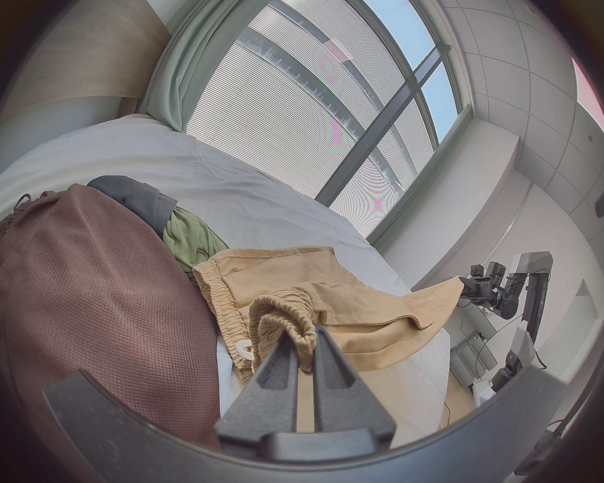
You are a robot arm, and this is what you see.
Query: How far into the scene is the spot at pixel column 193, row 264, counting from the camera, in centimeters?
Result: Approximately 18.6 centimeters.
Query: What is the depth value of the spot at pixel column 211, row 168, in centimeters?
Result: Roughly 52.0 centimeters.
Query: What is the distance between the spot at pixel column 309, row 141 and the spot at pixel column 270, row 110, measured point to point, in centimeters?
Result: ~39.8 centimeters
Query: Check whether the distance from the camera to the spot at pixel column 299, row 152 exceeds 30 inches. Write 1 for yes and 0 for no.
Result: 1
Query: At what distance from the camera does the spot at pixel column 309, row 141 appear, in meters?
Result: Roughly 1.183 meters from the viewpoint.
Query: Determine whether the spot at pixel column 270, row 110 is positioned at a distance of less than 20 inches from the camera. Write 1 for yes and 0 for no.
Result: 0
